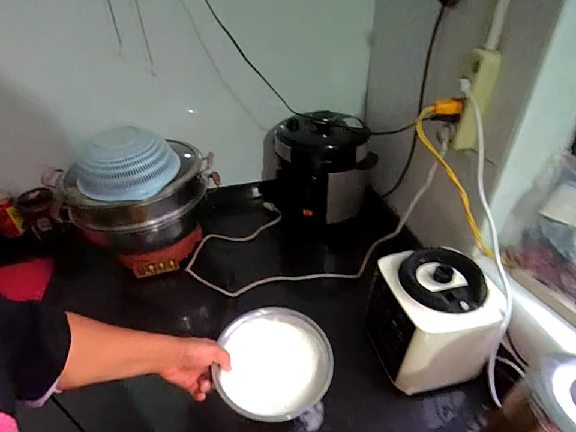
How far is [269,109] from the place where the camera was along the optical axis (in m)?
0.928

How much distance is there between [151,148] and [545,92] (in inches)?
28.02

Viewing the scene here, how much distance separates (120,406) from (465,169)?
1.265 metres

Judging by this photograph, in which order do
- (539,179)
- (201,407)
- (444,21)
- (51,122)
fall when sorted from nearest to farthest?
(539,179) → (444,21) → (51,122) → (201,407)

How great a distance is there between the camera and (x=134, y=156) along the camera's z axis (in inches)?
27.13

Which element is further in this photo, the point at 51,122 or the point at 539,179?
the point at 51,122

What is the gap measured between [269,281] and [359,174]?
1.180 feet

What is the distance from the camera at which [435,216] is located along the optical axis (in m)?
0.995

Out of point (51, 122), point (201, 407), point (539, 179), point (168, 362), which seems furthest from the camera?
point (201, 407)

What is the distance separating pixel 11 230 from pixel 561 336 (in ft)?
4.227

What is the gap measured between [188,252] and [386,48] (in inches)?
31.92

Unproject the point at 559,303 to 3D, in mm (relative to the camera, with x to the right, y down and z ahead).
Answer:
(464, 150, 583)

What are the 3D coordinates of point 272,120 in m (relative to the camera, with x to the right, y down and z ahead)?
(-0.046, -0.276, 0.990)

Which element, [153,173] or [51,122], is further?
[51,122]

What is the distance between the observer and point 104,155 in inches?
26.86

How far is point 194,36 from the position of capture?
79.6 centimetres

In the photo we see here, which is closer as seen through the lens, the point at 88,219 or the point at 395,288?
the point at 395,288

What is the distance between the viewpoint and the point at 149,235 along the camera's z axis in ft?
2.622

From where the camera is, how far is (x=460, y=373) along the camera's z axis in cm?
61.2

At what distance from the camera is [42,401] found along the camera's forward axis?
426 millimetres

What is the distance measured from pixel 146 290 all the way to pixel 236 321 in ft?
1.635

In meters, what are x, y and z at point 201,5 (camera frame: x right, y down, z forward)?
(-0.162, -0.392, 0.636)

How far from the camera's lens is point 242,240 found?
100.9cm
